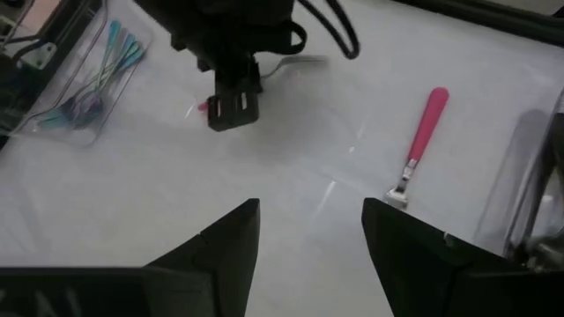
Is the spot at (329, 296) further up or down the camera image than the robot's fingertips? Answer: Down.
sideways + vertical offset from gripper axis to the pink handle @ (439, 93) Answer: Right: 0.171 meters, up: 0.013 meters.
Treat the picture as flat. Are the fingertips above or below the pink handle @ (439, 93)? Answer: Below.
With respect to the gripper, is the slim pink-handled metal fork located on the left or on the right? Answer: Right.
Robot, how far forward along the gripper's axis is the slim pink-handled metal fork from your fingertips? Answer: 0.186 meters.
